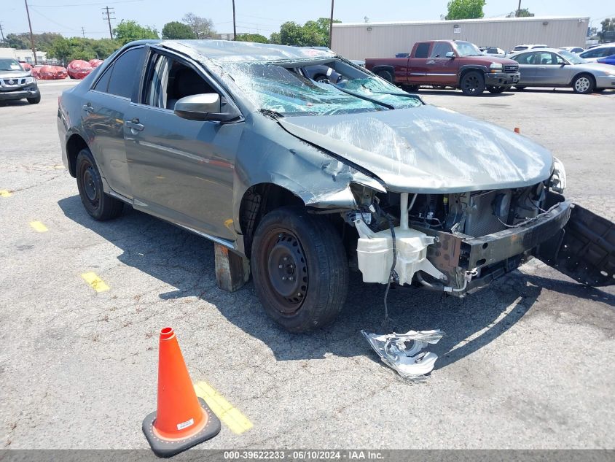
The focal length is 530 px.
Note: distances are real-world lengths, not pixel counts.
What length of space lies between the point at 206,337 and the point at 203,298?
1.94 ft

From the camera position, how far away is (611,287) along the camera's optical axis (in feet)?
13.8

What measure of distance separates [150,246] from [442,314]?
2.87 metres

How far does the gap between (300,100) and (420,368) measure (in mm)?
2076

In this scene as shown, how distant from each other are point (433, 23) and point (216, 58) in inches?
1404

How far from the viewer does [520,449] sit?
2.51m

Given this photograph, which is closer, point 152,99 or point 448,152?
point 448,152

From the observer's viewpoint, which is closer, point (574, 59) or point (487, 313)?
point (487, 313)

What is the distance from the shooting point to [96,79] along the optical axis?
5.47 meters

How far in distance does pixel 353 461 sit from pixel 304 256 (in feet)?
4.07

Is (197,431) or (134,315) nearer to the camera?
(197,431)

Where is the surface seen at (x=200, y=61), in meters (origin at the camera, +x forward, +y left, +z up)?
(4.07, 0.82, 1.29)

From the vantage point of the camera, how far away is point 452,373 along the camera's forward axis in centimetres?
311

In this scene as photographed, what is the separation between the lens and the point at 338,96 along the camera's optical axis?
14.0ft

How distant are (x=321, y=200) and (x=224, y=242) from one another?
118 centimetres

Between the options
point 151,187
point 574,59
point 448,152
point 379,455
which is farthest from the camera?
point 574,59

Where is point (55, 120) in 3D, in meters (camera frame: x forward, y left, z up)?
(14.39, 6.83, 2.98)

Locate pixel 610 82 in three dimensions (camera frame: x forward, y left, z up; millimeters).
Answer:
(17867, -10184, 4989)

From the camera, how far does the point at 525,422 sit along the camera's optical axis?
106 inches

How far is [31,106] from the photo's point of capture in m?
18.4

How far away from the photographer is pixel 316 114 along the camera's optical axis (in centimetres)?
375

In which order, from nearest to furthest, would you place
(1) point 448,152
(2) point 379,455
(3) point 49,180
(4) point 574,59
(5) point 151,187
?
1. (2) point 379,455
2. (1) point 448,152
3. (5) point 151,187
4. (3) point 49,180
5. (4) point 574,59

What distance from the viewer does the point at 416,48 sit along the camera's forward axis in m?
19.4
